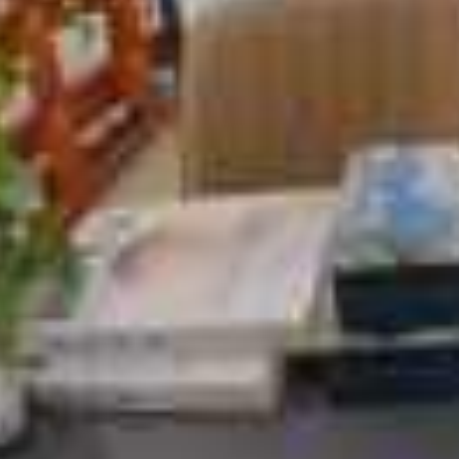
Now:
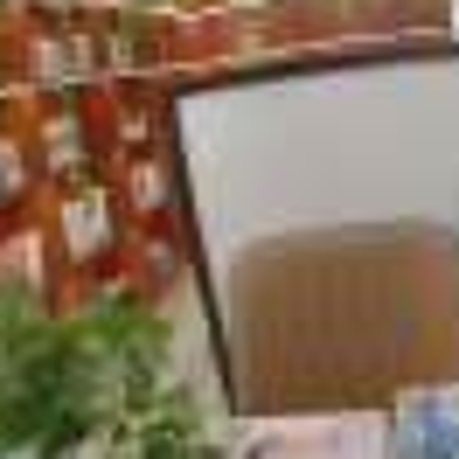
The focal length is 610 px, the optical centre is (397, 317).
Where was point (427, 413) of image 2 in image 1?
[397, 182]
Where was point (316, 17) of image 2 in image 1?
out of view
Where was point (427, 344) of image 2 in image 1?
[433, 132]
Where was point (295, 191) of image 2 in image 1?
out of view
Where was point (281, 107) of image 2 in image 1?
out of view
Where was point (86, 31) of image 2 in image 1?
out of view
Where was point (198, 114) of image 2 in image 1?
out of view
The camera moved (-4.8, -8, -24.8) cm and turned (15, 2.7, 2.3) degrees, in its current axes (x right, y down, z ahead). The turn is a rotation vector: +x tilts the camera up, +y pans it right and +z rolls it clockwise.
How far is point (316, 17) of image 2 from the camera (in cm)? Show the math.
Match in image 1: out of view, so can't triangulate
Depth by eye ≈ 438.7 cm
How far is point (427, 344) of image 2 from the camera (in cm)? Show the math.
Match in image 1: (433, 132)
Lens distortion: too large to triangulate
Depth by eye ≈ 104.3 cm
